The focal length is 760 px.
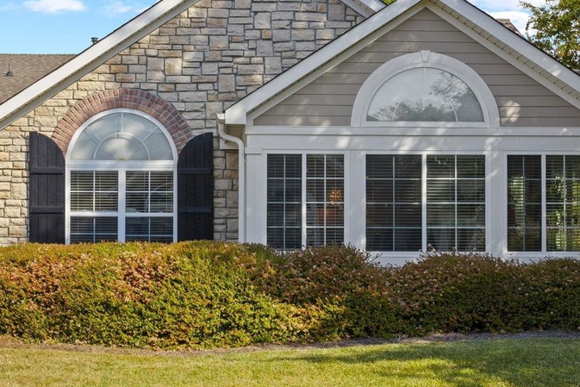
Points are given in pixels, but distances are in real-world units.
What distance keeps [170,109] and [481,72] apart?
4879mm

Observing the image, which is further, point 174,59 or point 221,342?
point 174,59

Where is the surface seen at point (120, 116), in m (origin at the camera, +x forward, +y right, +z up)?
(12.15, -2.77, 1.25)

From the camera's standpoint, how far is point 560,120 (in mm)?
11412

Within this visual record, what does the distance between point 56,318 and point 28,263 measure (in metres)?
0.82

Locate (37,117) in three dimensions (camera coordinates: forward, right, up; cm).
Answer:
(1200, -410, 123)

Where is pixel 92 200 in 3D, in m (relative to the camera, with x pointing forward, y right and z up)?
(11.99, -3.18, -0.11)

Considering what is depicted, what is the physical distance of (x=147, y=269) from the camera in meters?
9.22

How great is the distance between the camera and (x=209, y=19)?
41.5 ft

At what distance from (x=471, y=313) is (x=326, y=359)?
2.49 metres

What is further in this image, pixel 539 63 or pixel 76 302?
pixel 539 63

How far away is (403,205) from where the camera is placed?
11.2 metres

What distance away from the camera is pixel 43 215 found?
11808 mm

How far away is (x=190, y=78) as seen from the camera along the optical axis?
1248cm

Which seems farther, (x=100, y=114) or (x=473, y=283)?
(x=100, y=114)

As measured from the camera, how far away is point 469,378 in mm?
7066

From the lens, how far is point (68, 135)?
1196 cm

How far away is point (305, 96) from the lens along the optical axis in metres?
11.1

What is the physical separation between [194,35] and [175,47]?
383 millimetres

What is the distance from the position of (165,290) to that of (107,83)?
4.59 metres

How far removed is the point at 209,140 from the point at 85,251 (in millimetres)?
3309
